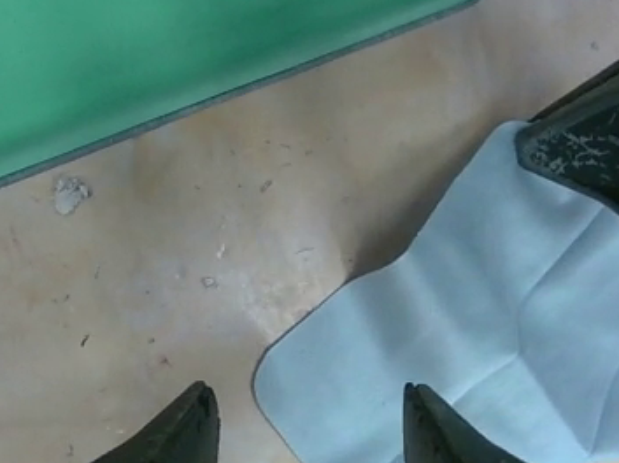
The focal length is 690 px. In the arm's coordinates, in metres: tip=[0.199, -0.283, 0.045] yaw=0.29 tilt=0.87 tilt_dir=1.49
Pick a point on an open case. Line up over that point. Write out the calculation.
Open case: at (123, 16)
Going straight down, the gripper lands at: (261, 379)
Offset right in the image ≈ -0.035 m
Offset up in the image ≈ 0.087 m
Image right, in the arm's axes = (cos(yaw), sin(yaw)) = (cos(0.29), sin(0.29)) = (0.958, 0.286)
Image up, in the arm's axes = (-sin(yaw), cos(yaw)) = (-0.286, 0.958)
Move = offset right * image right + offset up * image up = -0.035 * (0.958, 0.286) + 0.087 * (-0.286, 0.958) = (-0.058, 0.073) m
Target = tip + move = (0.199, -0.283) + (-0.058, 0.073) = (0.141, -0.210) m
Distance to move = sqrt((-0.058)^2 + 0.073^2) = 0.093 m
Already lined up (within 0.02 m)? 0.093 >= 0.02, so no
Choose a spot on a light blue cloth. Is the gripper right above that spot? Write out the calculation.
Light blue cloth: at (511, 332)
Going straight down, the gripper lands at: (261, 379)
Offset right in the image ≈ 0.082 m
Offset up in the image ≈ 0.009 m
Image right, in the arm's axes = (cos(yaw), sin(yaw)) = (cos(0.29), sin(0.29)) = (0.958, 0.286)
Image up, in the arm's axes = (-sin(yaw), cos(yaw)) = (-0.286, 0.958)
Move = offset right * image right + offset up * image up = 0.082 * (0.958, 0.286) + 0.009 * (-0.286, 0.958) = (0.076, 0.032) m
Target = tip + move = (0.199, -0.283) + (0.076, 0.032) = (0.275, -0.251) m
Distance to move = sqrt(0.076^2 + 0.032^2) = 0.082 m
Lined up (within 0.02 m)? 0.082 >= 0.02, so no
